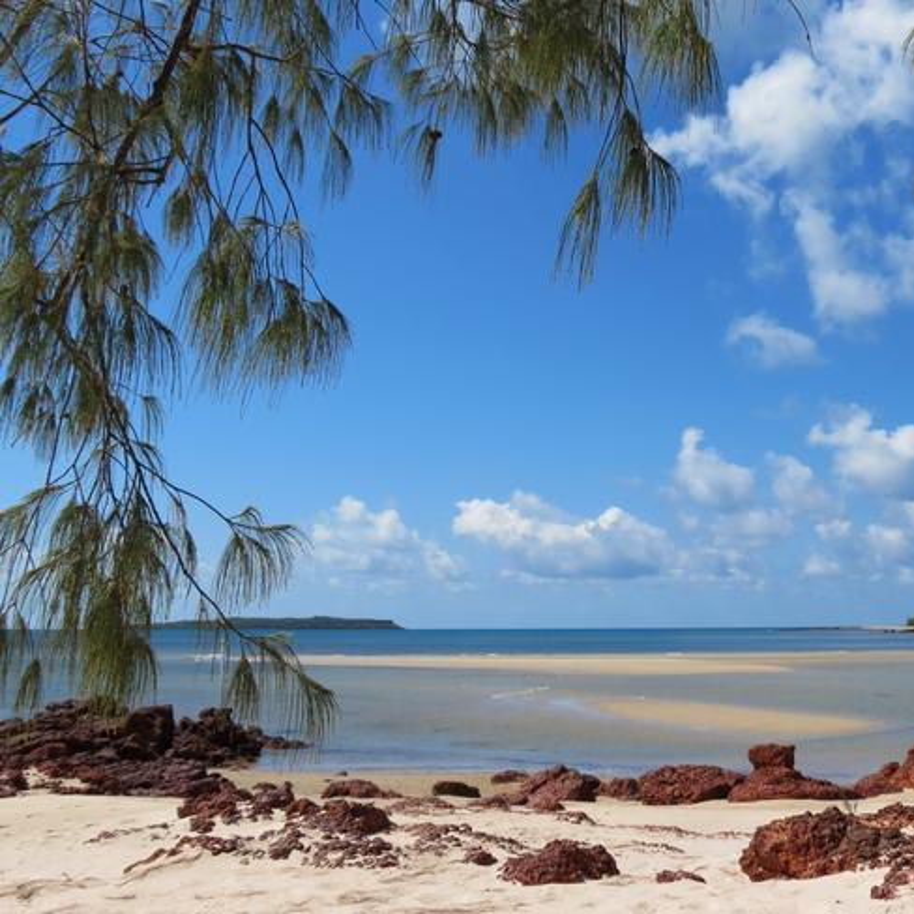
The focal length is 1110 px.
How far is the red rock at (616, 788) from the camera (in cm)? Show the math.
Edge pixels: (599, 788), (638, 788)
Actual span: about 36.8 cm
Span in the image = 638 - 599 = 39 px
Distance = focal length * actual span / span in the image = 1110 * 36.8 / 39 = 1047.4 cm
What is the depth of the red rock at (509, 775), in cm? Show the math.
Edge pixels: (489, 779), (528, 773)
Actual span: about 40.8 cm
Span in the image = sqrt((528 - 489)^2 + (779 - 773)^2) = 39 px
Distance = focal length * actual span / span in the image = 1110 * 40.8 / 39 = 1161.2 cm
